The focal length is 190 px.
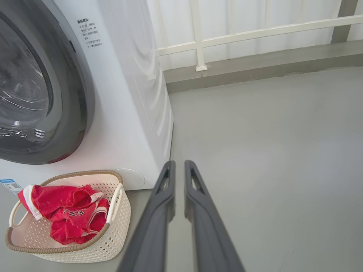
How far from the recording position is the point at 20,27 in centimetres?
30.8

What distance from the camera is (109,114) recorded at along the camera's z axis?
449mm

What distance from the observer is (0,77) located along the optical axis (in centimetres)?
43.0

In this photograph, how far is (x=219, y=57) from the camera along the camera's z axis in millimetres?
1446

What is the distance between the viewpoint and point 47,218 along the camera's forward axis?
19.63 inches

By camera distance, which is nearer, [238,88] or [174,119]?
[174,119]

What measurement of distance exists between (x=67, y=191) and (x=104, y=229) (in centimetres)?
24.4

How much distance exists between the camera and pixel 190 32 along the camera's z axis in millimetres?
1277

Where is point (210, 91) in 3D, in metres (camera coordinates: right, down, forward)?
(0.184, -0.289, 1.237)

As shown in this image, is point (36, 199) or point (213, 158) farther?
point (213, 158)

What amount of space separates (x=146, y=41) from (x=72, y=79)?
35.0 centimetres

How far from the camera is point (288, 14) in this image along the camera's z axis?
3.940 ft

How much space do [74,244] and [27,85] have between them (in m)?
0.441

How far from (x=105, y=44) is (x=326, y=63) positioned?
1.326 metres

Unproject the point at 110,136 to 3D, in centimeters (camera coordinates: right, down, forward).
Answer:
(-18.9, 0.0, 48.9)

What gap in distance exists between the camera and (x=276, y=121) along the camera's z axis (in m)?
0.868

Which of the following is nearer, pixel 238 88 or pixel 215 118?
pixel 215 118
